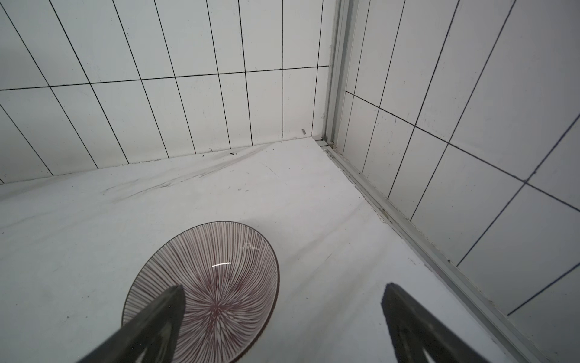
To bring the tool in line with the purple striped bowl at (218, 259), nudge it left.
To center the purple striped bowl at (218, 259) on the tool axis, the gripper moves 0.066 meters left and 0.072 meters down.
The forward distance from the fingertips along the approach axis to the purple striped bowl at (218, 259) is 0.090 meters.
